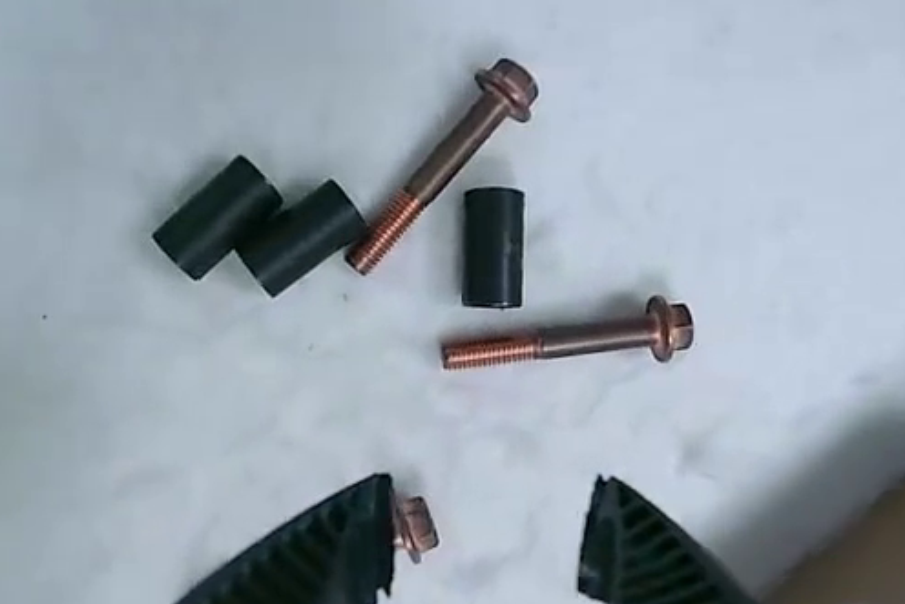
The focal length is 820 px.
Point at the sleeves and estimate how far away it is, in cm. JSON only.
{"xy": [495, 249], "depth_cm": 23.0}
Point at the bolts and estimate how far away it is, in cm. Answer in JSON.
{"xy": [436, 166], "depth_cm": 23.2}
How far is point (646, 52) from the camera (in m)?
0.248
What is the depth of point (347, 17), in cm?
23.6
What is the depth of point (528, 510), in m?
0.250
